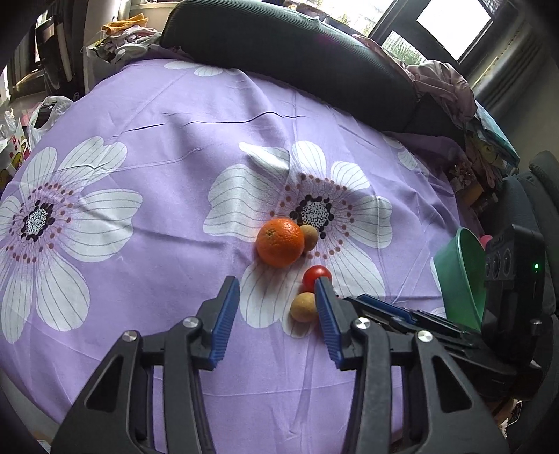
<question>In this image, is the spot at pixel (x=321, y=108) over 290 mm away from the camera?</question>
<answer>Yes</answer>
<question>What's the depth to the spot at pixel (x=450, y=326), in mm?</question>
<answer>Around 123 mm</answer>
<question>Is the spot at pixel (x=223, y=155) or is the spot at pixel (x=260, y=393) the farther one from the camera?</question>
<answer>The spot at pixel (x=223, y=155)</answer>
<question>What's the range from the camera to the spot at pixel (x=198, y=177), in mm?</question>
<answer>Around 201 mm</answer>
